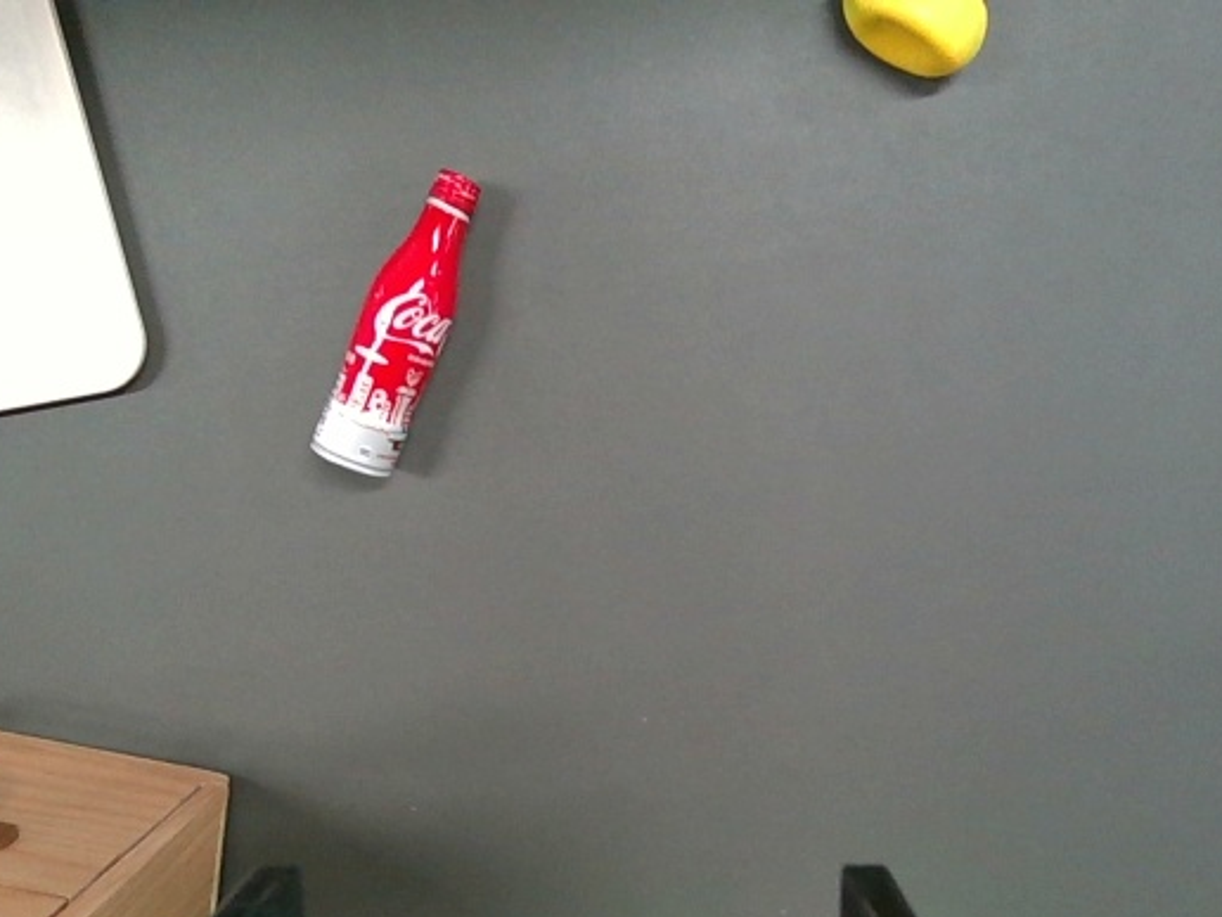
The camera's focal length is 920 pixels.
The bottle at 406,318 is roughly fifty-two millimetres across.
At its longest, the bottle at 406,318 measures roughly one hundred ninety millimetres.
